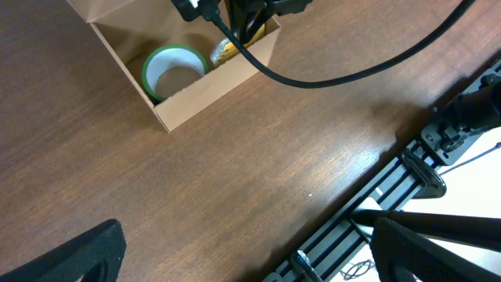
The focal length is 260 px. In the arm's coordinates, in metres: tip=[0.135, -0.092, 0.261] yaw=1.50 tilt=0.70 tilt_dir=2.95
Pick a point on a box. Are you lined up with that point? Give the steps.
Box: at (138, 26)
Where the gripper would land if it went straight down: (228, 210)
Error right in the picture ≈ -0.137 m
Error up in the picture ≈ 0.248 m
Picture right, in the arm's axes = (cos(yaw), sin(yaw)) = (cos(1.50), sin(1.50)) = (0.071, 0.997)
Picture up, in the arm's axes = (-sin(yaw), cos(yaw)) = (-0.997, 0.071)
Move = error right × picture right + error up × picture up = -0.137 × (0.071, 0.997) + 0.248 × (-0.997, 0.071) = (-0.257, -0.119) m
New position = tip + move = (0.135, -0.092) + (-0.257, -0.119) = (-0.122, -0.211) m
Length of the move = √((-0.257)² + (-0.119)²) = 0.283 m
Lined up (within 0.02 m)? 0.283 ≥ 0.02, so no
